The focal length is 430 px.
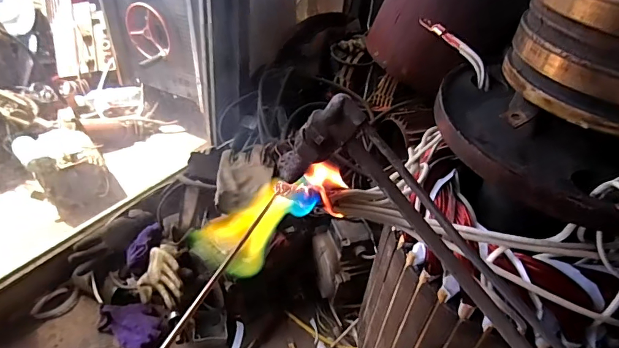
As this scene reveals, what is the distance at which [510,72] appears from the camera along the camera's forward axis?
30.6cm

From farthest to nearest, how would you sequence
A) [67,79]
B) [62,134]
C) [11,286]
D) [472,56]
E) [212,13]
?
[67,79], [62,134], [212,13], [11,286], [472,56]

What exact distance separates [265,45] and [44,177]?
681mm

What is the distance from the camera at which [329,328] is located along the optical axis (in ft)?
3.18

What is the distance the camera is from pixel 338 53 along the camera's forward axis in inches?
50.16

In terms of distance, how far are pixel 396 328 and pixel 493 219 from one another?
0.471 ft

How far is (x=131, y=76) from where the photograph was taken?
56.27 inches

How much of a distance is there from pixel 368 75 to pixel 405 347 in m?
0.96

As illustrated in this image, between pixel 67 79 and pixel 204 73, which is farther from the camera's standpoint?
pixel 67 79

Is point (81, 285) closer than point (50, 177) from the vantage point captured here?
Yes

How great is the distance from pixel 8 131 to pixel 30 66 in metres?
0.27

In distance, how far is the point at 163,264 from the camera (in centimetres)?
90.7

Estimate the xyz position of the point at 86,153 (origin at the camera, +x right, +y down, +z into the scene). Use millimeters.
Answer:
(-588, -54, 1120)

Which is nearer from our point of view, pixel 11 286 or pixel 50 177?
pixel 11 286

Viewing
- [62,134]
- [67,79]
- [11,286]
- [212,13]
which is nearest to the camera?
[11,286]

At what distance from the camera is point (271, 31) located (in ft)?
4.15

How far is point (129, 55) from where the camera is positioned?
4.632 ft

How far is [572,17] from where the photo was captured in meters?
0.26

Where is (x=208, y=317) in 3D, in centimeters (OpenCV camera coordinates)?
(-23.1, 32.8, 97.4)

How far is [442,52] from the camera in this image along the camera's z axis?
102.0 cm

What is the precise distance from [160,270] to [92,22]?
3.593 feet

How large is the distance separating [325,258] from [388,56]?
21.51 inches

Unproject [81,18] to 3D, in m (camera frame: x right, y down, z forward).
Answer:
(-0.826, -0.562, 1.539)
